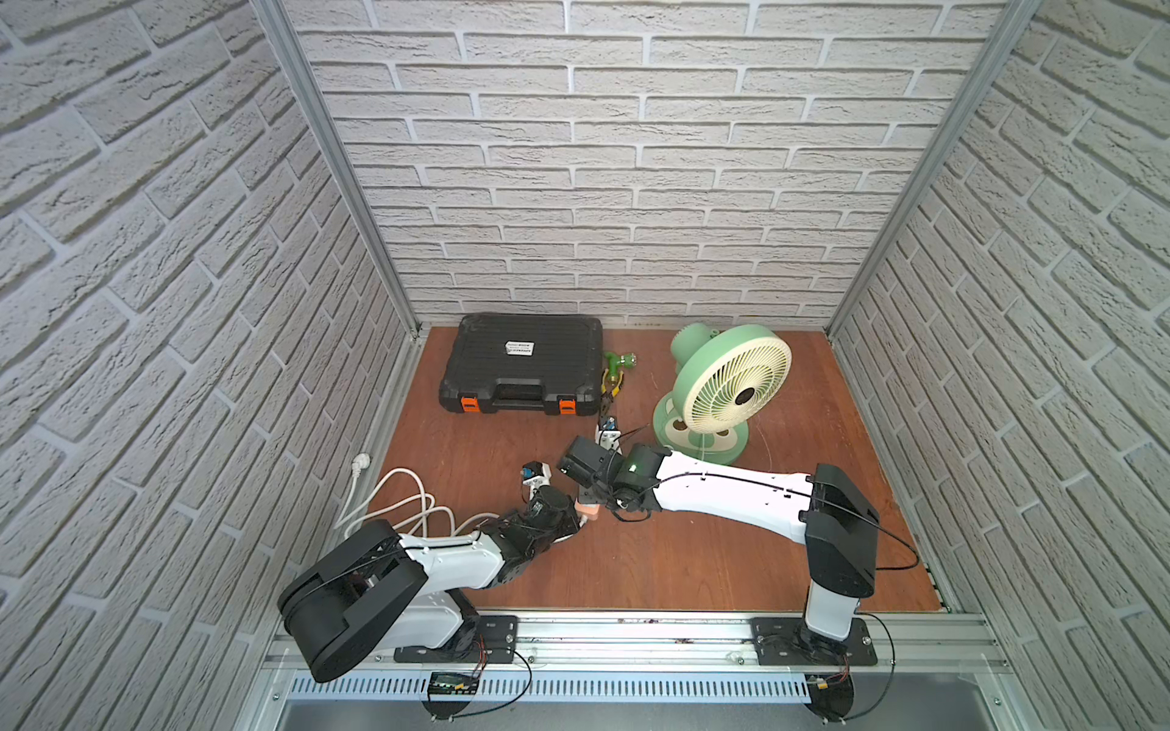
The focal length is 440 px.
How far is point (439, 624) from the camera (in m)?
0.602
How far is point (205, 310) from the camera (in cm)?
60.2
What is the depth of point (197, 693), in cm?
61.2
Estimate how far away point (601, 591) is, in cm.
80.9
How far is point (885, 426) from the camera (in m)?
1.050
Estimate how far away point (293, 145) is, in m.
0.779
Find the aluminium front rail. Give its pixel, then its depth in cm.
(640, 671), 72.5 cm
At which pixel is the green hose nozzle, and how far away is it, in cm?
(627, 361), 111.7 cm
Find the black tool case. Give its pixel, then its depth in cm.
(531, 363), 105.9 cm
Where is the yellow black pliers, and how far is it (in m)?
(607, 395), 1.071 m
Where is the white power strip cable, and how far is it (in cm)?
(359, 463), 98.7 cm
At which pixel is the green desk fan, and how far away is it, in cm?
(723, 382), 76.9 cm
